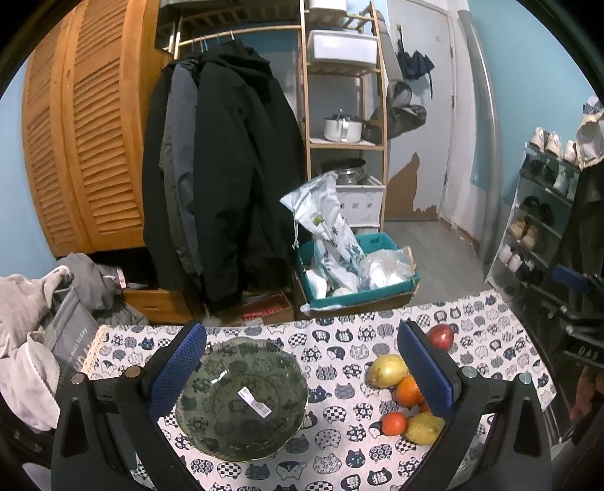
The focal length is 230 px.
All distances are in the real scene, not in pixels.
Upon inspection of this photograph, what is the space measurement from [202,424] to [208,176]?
1.762 ft

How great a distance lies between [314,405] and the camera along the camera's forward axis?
1.102 feet

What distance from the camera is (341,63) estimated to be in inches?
23.02

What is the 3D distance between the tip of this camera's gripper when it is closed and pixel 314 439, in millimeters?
300

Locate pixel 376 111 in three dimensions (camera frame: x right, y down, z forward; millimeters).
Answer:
(311, -589, 783)

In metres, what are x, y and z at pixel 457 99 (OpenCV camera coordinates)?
(1.229, -1.216, 1.183)

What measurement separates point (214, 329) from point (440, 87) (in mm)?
2037

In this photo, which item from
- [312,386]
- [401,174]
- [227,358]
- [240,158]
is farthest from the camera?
[401,174]

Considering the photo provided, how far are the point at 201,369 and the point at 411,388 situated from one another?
1.324 feet

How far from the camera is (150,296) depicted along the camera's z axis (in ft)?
2.628

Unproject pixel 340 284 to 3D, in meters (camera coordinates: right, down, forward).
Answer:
(0.117, 0.088, 0.673)

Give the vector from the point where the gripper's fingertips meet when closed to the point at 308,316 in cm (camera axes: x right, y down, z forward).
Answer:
(2.3, 14.3, 52.1)

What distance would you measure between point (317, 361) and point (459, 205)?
5.985 ft

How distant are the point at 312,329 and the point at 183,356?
0.409 metres

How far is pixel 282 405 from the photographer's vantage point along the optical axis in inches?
13.51

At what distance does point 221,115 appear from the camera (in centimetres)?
47.7

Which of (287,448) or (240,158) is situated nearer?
(287,448)

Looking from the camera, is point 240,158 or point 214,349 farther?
point 240,158

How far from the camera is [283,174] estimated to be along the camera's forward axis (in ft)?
2.054

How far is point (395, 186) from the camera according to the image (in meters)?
1.641

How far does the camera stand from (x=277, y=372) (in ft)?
1.324

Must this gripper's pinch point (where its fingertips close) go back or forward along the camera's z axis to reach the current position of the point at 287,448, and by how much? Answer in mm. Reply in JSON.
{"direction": "forward", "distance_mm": 147}

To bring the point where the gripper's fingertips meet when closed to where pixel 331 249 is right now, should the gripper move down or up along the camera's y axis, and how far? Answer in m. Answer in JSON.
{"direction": "up", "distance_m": 0.050}

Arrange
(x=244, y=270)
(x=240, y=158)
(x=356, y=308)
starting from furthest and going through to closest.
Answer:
(x=244, y=270), (x=356, y=308), (x=240, y=158)

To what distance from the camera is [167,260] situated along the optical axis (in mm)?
616

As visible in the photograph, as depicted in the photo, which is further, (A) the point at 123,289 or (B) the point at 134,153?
(A) the point at 123,289

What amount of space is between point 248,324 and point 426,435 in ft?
2.167
